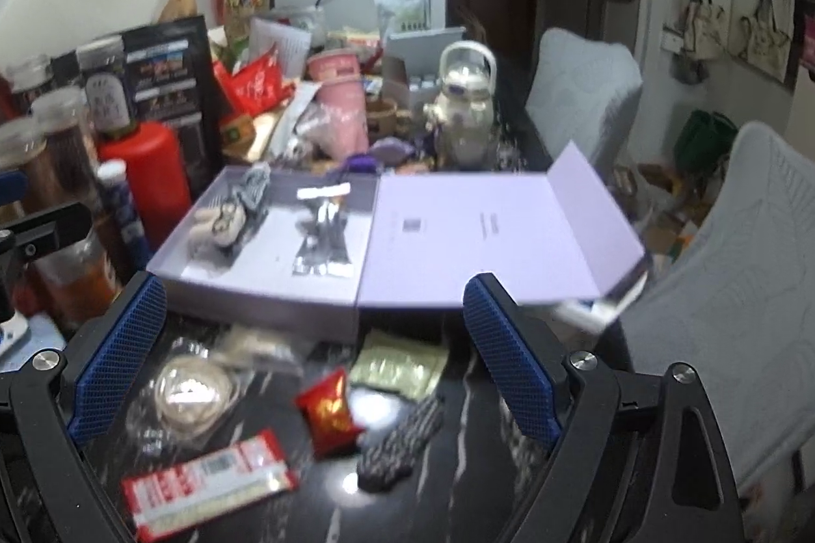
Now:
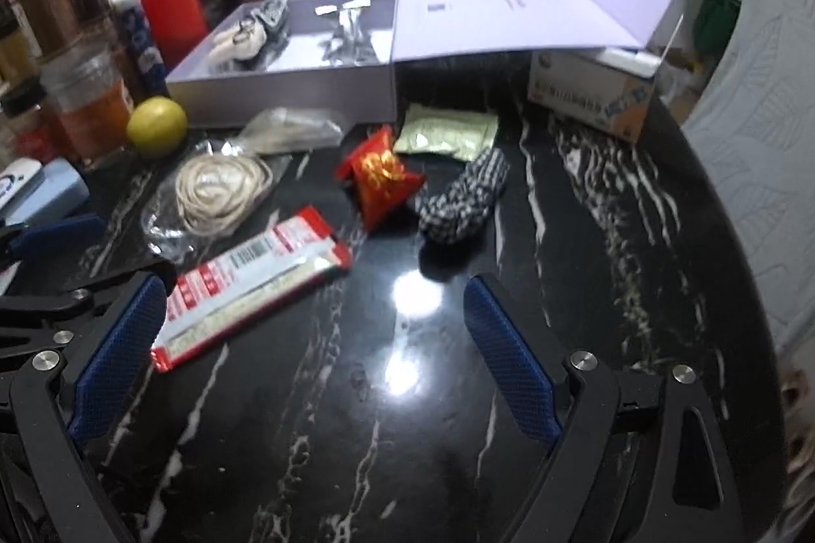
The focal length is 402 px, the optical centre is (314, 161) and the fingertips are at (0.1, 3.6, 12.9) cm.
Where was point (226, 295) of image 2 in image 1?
[197, 497]
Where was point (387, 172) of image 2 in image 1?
[336, 421]
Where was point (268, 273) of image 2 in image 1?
[232, 485]
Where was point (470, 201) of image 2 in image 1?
[402, 453]
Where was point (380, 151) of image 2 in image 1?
[333, 399]
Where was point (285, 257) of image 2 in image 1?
[245, 475]
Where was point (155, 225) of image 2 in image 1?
[137, 426]
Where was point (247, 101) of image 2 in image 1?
[222, 305]
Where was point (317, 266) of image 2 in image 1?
[271, 486]
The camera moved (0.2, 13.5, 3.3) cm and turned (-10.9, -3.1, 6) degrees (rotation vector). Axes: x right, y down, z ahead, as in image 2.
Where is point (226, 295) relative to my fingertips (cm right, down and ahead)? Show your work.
Same point in image 1: (197, 497)
Lens distortion: too large to triangulate
Estimated depth ≈ 22.9 cm
Right of the camera ≈ -5.3 cm
Down from the camera ≈ 8.1 cm
Offset = (right, down, depth) - fingertips = (-5.3, 8.1, 22.9) - (0.1, 3.6, 12.9) = (-5.4, 4.5, 10.0) cm
Between the fingers? no
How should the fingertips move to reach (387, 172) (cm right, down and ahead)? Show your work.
Same point in image 1: (336, 421)
Lens distortion: too large to triangulate
Estimated depth ≈ 25.6 cm
Right of the camera = (x - centre x) × depth / focal length = (387 - 314) × 25.6 / 402 = 4.6 cm
Down from the camera = (y - centre y) × depth / focal length = (172 - 161) × 25.6 / 402 = 0.7 cm
Offset = (right, down, depth) - fingertips = (4.6, 0.7, 25.6) - (0.1, 3.6, 12.9) = (4.5, -2.9, 12.7) cm
Between the fingers? no
